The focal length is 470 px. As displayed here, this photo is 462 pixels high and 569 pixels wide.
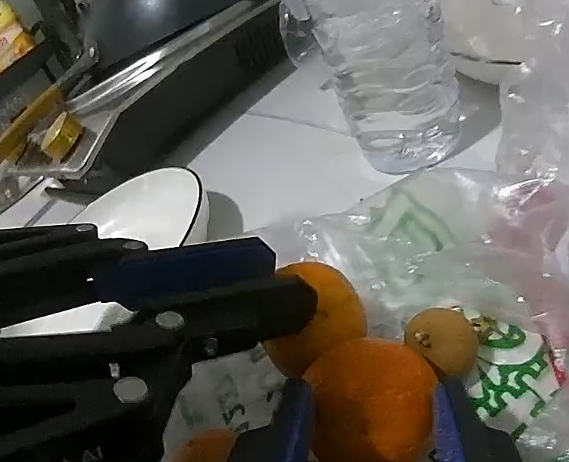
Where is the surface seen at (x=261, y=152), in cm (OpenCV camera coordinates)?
(-1.9, -6.0, 35.3)

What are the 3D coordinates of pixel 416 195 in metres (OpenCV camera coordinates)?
(0.054, -0.015, 0.187)

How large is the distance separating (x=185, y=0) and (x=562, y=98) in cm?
41.7

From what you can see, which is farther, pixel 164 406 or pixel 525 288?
pixel 525 288

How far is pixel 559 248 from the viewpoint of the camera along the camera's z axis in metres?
0.110

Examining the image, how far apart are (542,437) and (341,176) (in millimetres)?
200

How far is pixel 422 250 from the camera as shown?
0.581ft

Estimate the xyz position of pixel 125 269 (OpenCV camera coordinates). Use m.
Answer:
(-0.052, 0.011, 0.145)

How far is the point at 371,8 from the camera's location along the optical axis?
19.5 centimetres

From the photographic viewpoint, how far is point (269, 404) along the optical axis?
178 mm

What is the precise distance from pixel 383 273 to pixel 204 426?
0.327ft

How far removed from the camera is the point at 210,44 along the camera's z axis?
396mm

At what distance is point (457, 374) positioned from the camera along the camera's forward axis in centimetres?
13.8

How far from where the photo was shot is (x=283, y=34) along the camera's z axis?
365 millimetres

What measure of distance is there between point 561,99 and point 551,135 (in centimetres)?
1.4

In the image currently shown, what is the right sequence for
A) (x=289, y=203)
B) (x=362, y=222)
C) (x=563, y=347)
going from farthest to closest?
(x=289, y=203) > (x=362, y=222) > (x=563, y=347)

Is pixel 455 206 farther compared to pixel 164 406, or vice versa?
pixel 455 206

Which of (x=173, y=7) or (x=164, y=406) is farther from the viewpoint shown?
(x=173, y=7)

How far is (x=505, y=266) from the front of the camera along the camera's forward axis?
13.0cm

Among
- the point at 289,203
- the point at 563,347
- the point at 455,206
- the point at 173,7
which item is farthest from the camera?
the point at 173,7

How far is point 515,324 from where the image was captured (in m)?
0.154

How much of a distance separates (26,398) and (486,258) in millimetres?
131

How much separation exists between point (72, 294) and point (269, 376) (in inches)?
3.46
